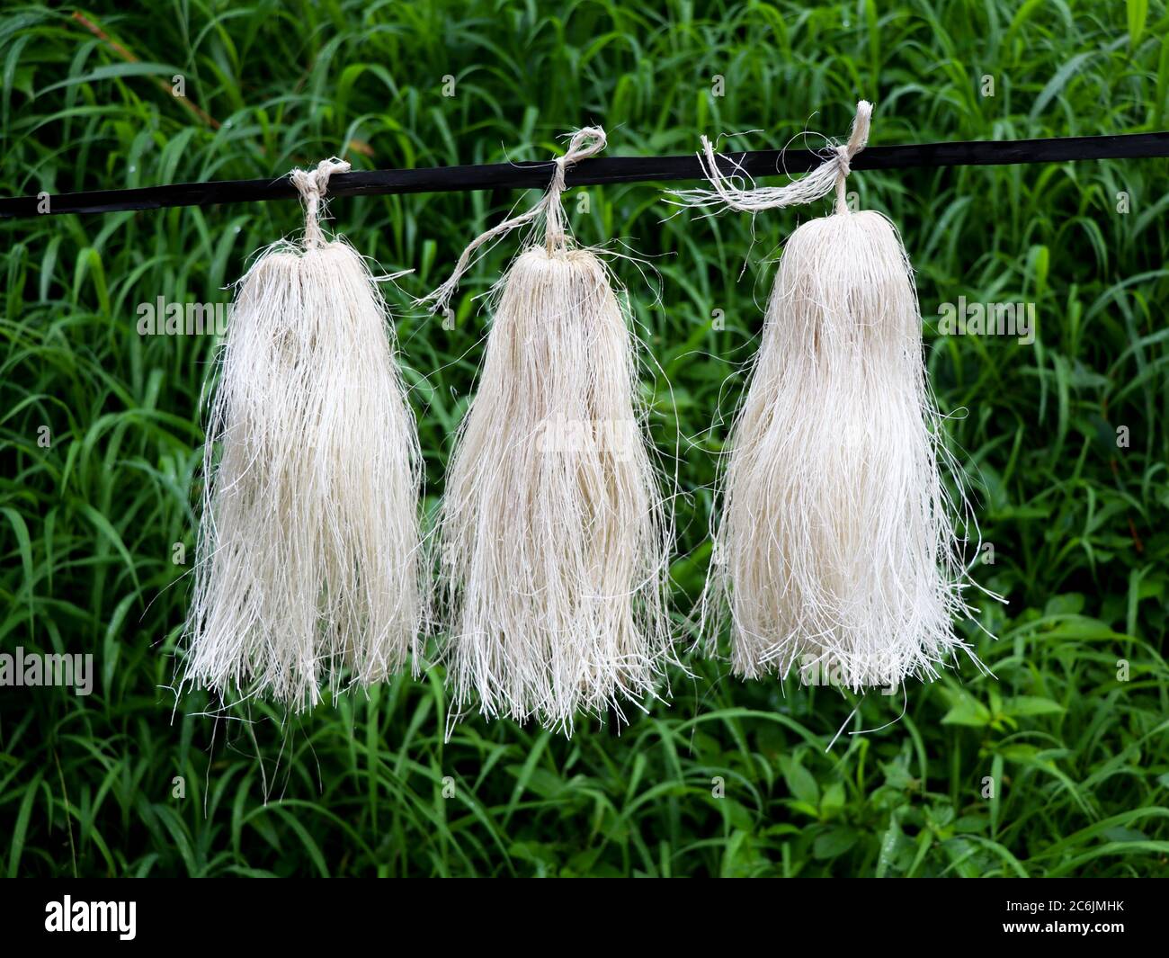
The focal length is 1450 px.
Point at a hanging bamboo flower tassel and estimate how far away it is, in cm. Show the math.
Location: (554, 493)
Endpoints: (554, 727), (573, 137)
Size in the image = sqrt((573 - 554)^2 + (727 - 137)^2) = 590 px
Actual size: about 36.0 cm
Depth = focal length * actual size / size in the image = 1450 * 36.0 / 590 = 88.5 cm
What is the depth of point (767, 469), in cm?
87.5
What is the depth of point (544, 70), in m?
1.26
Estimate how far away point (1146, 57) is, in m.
1.22
